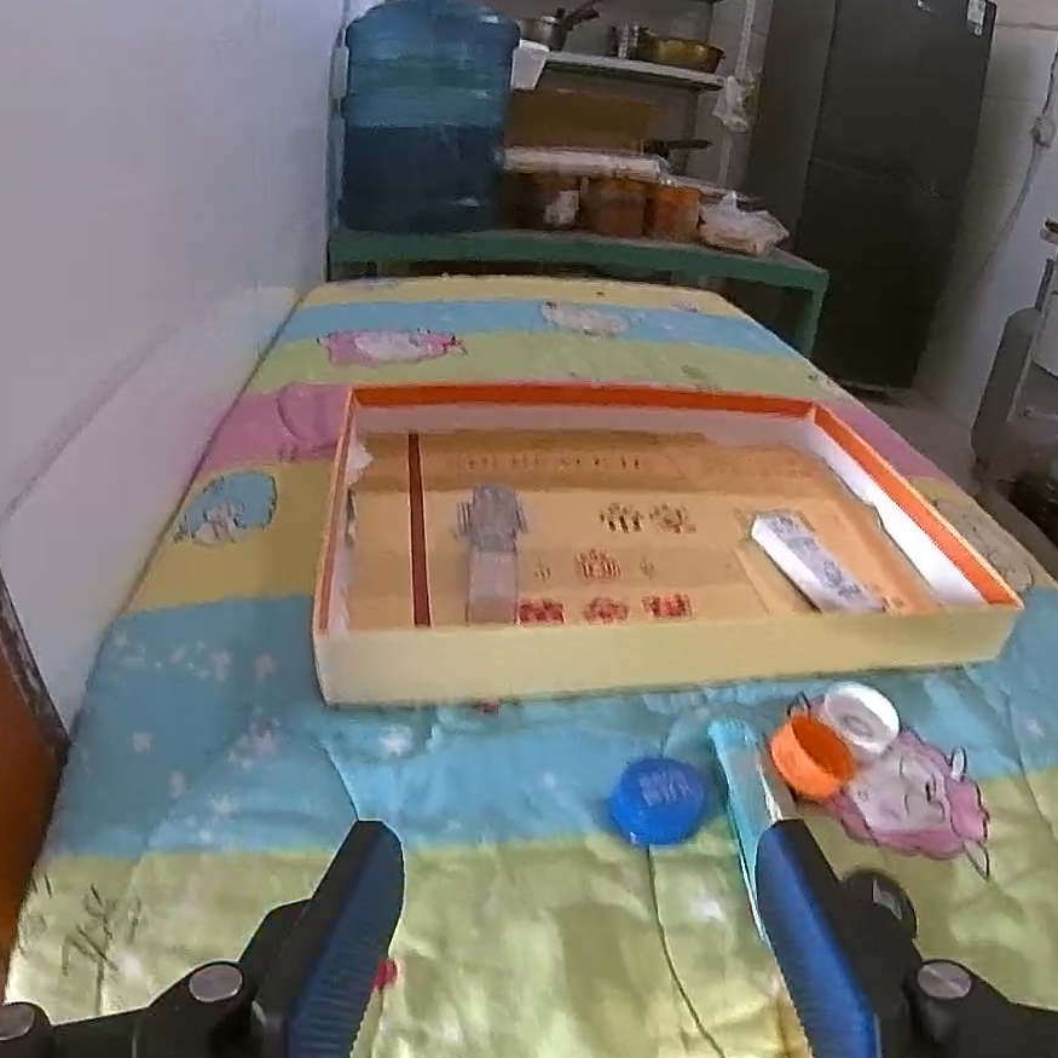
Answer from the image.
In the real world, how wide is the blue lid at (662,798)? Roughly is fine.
3 centimeters
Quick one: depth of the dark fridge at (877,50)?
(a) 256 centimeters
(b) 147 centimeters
(b)
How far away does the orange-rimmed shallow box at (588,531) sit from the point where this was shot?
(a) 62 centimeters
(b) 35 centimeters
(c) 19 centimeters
(b)
